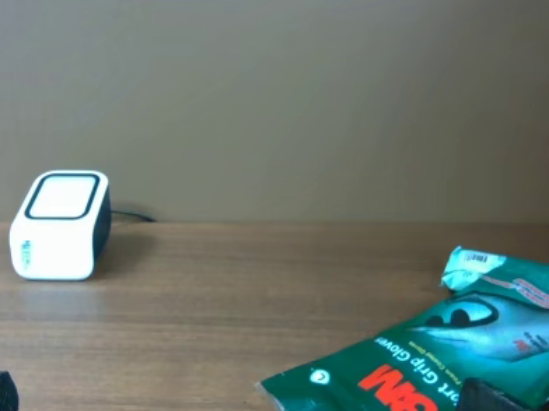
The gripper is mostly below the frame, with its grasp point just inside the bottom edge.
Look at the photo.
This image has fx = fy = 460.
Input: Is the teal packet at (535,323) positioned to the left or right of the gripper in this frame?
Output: right
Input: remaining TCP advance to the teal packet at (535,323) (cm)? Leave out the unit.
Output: 21.9
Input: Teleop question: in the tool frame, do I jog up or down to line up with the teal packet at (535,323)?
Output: down
